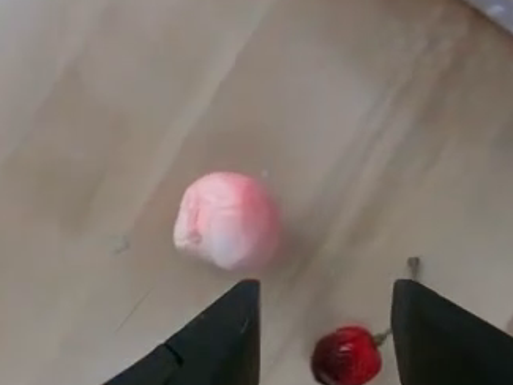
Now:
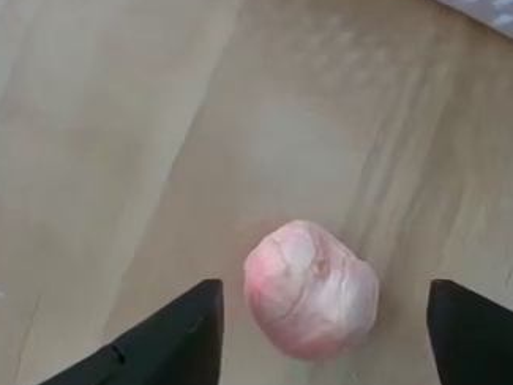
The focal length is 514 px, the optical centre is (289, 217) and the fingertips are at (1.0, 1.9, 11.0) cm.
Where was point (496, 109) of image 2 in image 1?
[482, 84]
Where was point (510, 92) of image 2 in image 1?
[496, 71]
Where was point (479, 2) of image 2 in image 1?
out of view
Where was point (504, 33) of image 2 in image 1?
[495, 21]
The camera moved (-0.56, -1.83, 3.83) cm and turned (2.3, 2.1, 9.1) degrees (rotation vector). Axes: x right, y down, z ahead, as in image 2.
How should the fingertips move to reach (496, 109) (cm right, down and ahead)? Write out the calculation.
Match in image 1: (482, 84)
Lens distortion: small
Corrected for the turn = (482, 84) rotated by (-2.3, -2.1, -9.1) degrees = (438, 81)
Parallax in x = 438 - 496 = -58 px
Pixels from centre = 438 - 289 = 149 px
Depth = (focal length * move right - pixels from centre * move ahead) / parallax = (514 * (-0.56) - 149 * 3.83) / (-58) = (-287.84 - 570.67) / (-58) = -858.51 / (-58) = 14.8 cm
Right of the camera = (x - centre x) * depth / focal length = (496 - 289) * 14.8 / 514 = 6.0 cm
Down from the camera = (y - centre y) * depth / focal length = (109 - 217) * 14.8 / 514 = -3.1 cm
From the fingertips = (right, down, depth) - fingertips = (6.0, -3.1, 14.8) - (1.0, 1.9, 11.0) = (5.0, -5.0, 3.8) cm
Between the fingers? no
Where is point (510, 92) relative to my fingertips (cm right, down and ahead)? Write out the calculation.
Match in image 1: (496, 71)
Lens distortion: small
Corrected for the turn = (496, 71) rotated by (-2.3, -2.1, -9.1) degrees = (449, 66)
Parallax in x = 449 - 510 = -61 px
Pixels from centre = 449 - 289 = 160 px
Depth = (focal length * move right - pixels from centre * move ahead) / parallax = (514 * (-0.56) - 160 * 3.83) / (-61) = (-287.84 - 612.8) / (-61) = -900.64 / (-61) = 14.8 cm
Right of the camera = (x - centre x) * depth / focal length = (510 - 289) * 14.8 / 514 = 6.4 cm
Down from the camera = (y - centre y) * depth / focal length = (92 - 217) * 14.8 / 514 = -3.6 cm
From the fingertips = (right, down, depth) - fingertips = (6.4, -3.6, 14.8) - (1.0, 1.9, 11.0) = (5.4, -5.5, 3.8) cm
Between the fingers? no
